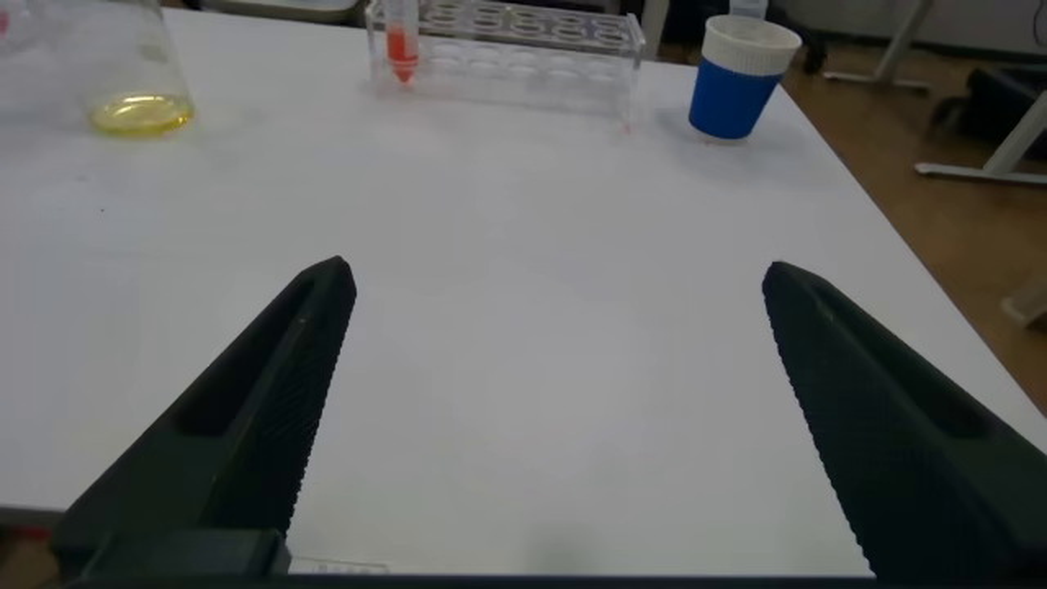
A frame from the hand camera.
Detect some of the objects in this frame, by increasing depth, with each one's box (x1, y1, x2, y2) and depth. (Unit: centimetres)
- blue paper cup: [689, 15, 802, 142]; 42.5 cm
- test tube: [384, 0, 419, 85]; 47.9 cm
- clear plastic tube rack: [365, 0, 645, 123]; 48.5 cm

